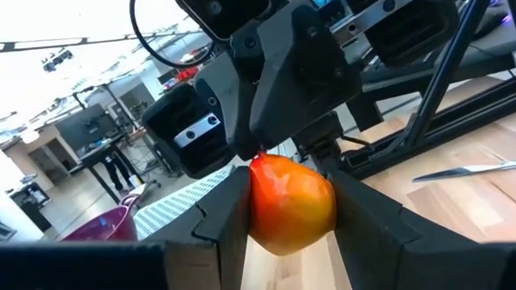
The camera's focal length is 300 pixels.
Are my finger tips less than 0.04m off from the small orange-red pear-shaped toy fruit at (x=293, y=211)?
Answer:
Yep.
